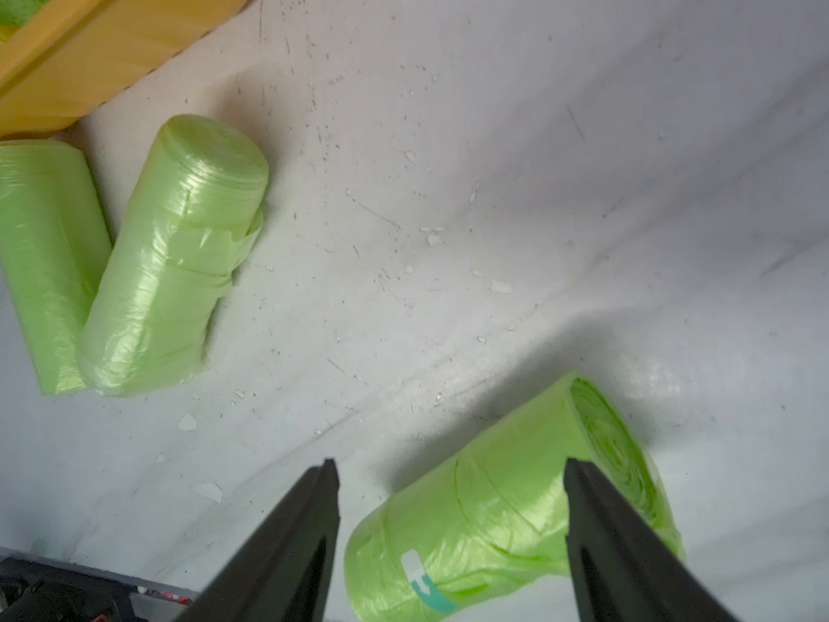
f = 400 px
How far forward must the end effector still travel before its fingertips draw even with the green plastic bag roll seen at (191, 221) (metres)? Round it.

0.10 m

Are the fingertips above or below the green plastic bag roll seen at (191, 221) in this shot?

below

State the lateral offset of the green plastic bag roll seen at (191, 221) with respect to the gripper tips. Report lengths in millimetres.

left 113 mm

